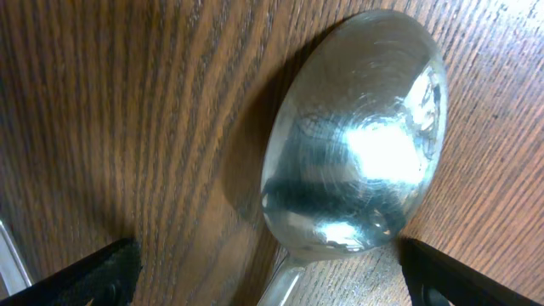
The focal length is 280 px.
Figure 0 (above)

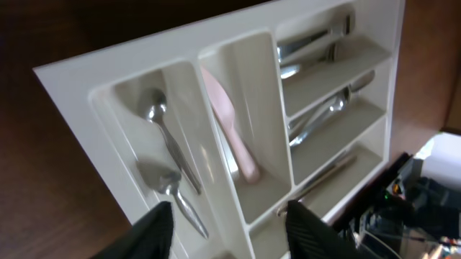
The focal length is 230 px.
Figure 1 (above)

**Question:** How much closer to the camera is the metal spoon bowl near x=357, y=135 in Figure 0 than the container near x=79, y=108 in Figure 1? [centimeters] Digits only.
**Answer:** 7.9

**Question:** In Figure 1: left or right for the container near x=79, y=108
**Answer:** left

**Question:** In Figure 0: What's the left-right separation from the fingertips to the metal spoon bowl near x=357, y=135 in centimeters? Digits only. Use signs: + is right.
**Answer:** 2.1

